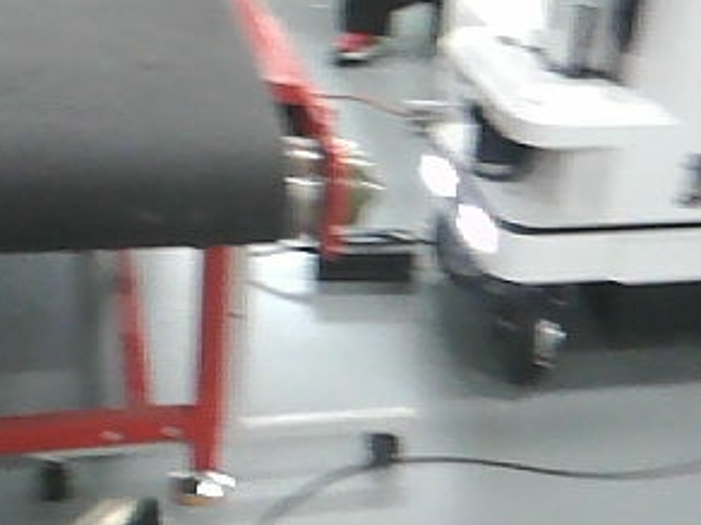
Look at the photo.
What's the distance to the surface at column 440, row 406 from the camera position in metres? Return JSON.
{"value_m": 2.02}
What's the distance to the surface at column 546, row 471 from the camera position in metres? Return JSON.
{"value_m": 1.87}
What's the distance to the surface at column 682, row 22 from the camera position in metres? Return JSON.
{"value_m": 1.85}
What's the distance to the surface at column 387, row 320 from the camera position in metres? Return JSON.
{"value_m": 2.30}
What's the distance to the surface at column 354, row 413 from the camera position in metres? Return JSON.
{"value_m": 1.84}
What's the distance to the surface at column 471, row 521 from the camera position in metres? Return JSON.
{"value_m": 1.74}
